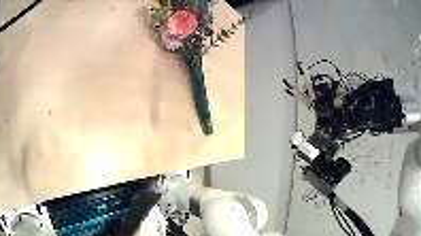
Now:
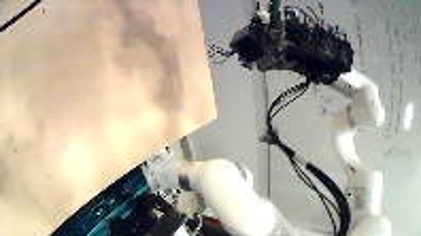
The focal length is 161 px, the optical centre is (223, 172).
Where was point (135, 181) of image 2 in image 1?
[146, 192]
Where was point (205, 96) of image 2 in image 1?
[235, 133]
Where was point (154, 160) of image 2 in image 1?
[171, 178]
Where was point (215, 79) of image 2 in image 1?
[249, 124]
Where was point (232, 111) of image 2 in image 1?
[260, 157]
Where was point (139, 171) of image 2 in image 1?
[153, 183]
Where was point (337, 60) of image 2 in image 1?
moved
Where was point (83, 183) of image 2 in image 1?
[95, 171]
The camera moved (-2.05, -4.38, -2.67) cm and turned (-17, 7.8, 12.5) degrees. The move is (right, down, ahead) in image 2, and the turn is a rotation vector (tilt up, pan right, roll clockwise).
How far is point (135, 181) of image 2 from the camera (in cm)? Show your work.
In image 1: (146, 192)
Lens distortion: too large to triangulate
Estimated depth: about 45.8 cm
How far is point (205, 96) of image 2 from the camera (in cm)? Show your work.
In image 1: (235, 133)
Lens distortion: too large to triangulate
Estimated depth: about 65.5 cm
